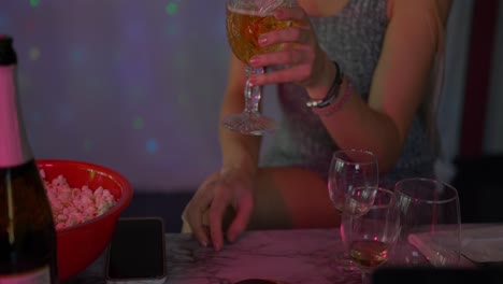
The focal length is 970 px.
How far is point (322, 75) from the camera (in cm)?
123.3
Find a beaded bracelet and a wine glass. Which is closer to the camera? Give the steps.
Beaded bracelet: at (330, 91), depth ≈ 126.5 cm
Wine glass: at (348, 180), depth ≈ 111.4 cm
Compare the depths: 111.4 < 126.5
Closer to the camera: wine glass
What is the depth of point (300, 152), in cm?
158.8
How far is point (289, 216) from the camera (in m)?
1.417
